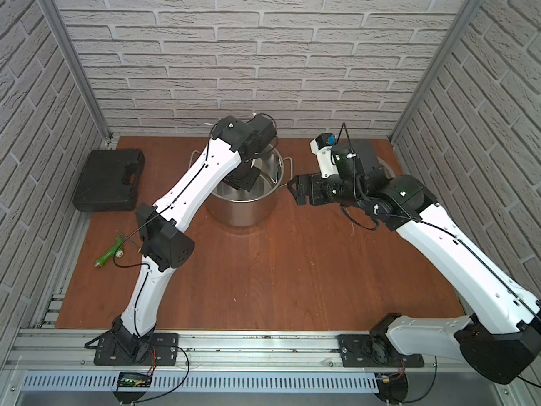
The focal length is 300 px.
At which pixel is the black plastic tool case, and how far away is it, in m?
(110, 179), 1.020 m
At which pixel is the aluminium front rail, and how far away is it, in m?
(199, 351), 0.770 m
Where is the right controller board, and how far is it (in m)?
(393, 387), 0.711 m
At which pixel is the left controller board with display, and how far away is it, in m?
(125, 378), 0.735 m
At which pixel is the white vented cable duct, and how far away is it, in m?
(29, 382), 0.711 m
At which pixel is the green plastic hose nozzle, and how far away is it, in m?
(111, 251), 0.896 m
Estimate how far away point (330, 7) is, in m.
0.880
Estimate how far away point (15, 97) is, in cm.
74.3
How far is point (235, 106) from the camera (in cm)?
116.2
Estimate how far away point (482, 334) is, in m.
0.448
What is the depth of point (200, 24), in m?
0.915
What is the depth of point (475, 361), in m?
0.446
